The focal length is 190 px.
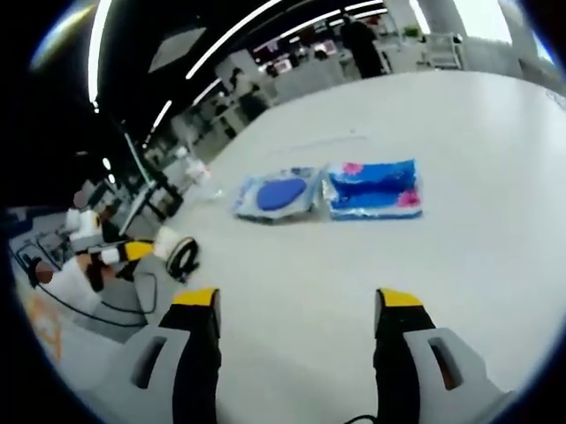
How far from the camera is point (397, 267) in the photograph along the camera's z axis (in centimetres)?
16.9

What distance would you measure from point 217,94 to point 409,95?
4648 millimetres

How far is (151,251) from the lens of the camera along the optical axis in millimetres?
229

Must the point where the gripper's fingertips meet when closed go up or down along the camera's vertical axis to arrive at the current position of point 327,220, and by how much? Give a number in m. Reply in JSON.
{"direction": "up", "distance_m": 0.037}

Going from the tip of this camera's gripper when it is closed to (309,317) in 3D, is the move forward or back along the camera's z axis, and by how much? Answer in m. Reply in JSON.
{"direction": "forward", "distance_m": 0.051}

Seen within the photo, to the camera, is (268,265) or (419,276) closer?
(419,276)

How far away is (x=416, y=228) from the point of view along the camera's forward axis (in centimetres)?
18.5

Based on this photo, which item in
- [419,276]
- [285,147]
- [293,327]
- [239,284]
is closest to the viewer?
[419,276]

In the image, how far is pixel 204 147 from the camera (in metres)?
4.47

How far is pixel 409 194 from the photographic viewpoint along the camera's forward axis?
21.2cm

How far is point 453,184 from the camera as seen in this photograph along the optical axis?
18.6cm

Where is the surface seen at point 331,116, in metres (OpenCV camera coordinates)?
(0.118, -0.281, 0.522)

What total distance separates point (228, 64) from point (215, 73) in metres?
0.44

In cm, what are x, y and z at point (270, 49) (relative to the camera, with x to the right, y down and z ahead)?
(-42.5, -296.5, 258.3)

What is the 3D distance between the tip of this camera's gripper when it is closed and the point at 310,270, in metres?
0.10

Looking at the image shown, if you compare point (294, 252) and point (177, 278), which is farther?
point (177, 278)

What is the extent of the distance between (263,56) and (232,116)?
1.60m

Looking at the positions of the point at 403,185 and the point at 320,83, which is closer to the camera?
the point at 403,185

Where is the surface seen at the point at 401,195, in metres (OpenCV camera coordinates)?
(0.144, -0.015, 0.217)

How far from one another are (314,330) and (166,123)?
5.51 metres

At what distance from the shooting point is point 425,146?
10.06 inches

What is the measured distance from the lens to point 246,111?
11.057ft

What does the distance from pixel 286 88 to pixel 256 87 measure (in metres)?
2.59

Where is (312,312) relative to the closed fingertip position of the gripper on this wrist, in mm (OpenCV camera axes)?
(10, 60, 54)

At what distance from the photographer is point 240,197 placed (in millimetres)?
391

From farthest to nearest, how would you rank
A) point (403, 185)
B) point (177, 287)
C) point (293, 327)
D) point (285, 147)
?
point (285, 147) > point (177, 287) > point (403, 185) > point (293, 327)

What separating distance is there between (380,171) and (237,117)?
427.3 centimetres
